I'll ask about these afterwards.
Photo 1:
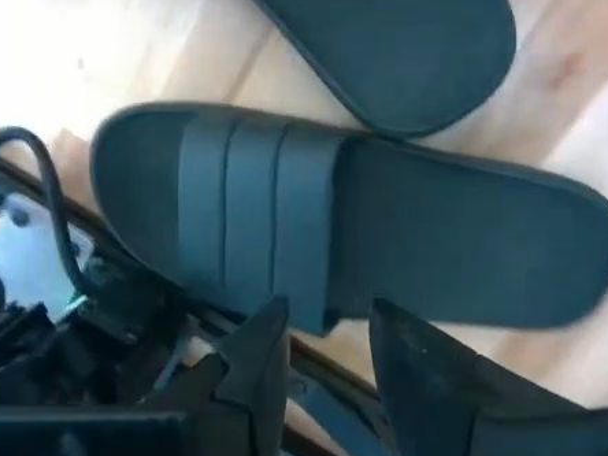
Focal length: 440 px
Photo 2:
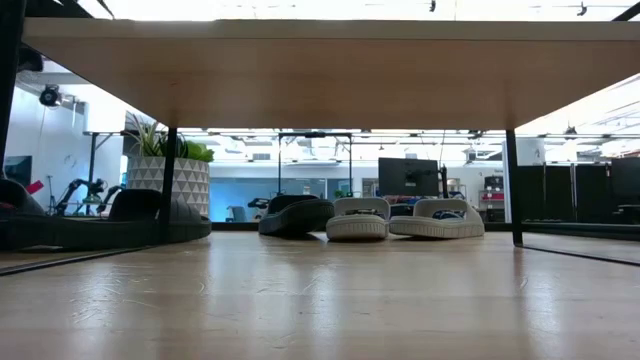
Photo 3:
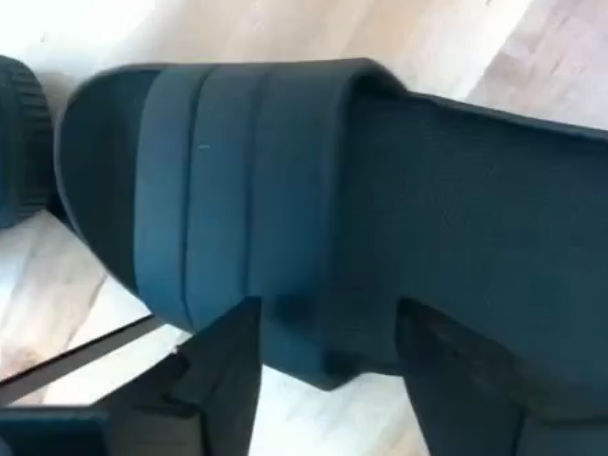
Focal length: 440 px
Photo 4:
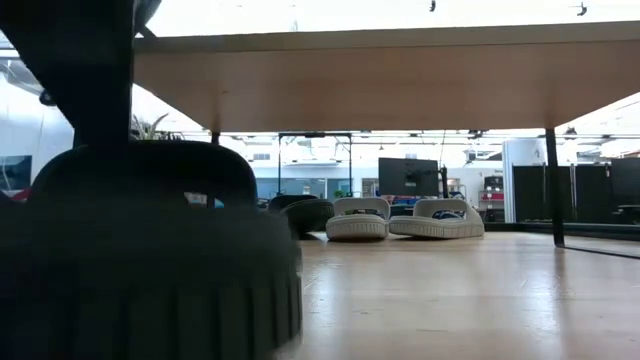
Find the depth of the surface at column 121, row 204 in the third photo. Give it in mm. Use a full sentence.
The camera is 157 mm from the surface at column 121, row 204 in the third photo.

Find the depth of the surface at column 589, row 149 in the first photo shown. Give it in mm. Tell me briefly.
Maybe 201 mm.

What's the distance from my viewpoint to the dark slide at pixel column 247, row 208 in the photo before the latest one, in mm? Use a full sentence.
The dark slide at pixel column 247, row 208 in the photo before the latest one sits about 113 mm away.

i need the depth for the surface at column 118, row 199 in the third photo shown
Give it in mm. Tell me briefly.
I'd say 157 mm.

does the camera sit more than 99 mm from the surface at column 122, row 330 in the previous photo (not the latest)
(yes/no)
Yes

